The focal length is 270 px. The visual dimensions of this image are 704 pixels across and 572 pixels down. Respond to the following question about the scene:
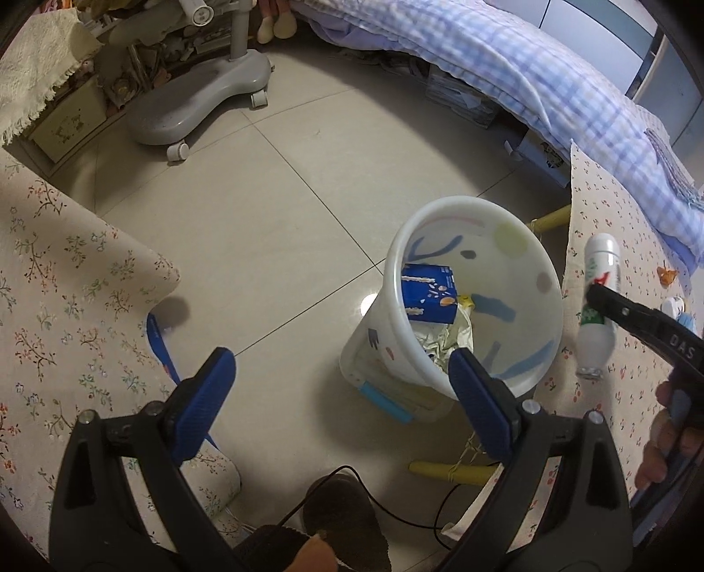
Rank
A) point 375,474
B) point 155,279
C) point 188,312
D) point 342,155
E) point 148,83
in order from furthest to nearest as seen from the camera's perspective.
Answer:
1. point 148,83
2. point 342,155
3. point 188,312
4. point 375,474
5. point 155,279

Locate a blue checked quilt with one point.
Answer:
(528, 75)

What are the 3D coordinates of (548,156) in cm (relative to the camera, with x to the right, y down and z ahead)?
(72.2, -42.2, 66.9)

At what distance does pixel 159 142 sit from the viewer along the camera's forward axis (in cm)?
59.4

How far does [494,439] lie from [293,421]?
1.427 ft

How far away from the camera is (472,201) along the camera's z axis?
23.1 cm

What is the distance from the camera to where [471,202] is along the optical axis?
23.1 centimetres

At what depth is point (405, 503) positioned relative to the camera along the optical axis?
1.209 feet

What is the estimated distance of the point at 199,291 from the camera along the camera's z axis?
0.50m

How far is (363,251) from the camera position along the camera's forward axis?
1.821 feet

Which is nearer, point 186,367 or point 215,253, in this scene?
point 186,367

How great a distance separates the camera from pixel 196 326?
0.48 m

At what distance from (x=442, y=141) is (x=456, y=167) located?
11.2cm

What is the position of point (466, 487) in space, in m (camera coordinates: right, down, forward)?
(0.253, 0.425, 0.380)

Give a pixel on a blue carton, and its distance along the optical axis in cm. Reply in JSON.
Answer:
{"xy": [429, 292], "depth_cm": 25.1}

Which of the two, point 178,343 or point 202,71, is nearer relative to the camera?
point 178,343

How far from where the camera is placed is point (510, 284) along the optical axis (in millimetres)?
268

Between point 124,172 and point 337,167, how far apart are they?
71.3 cm

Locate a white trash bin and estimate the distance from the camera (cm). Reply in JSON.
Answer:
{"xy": [475, 299], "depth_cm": 32.6}

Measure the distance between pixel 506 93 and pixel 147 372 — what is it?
0.90 m
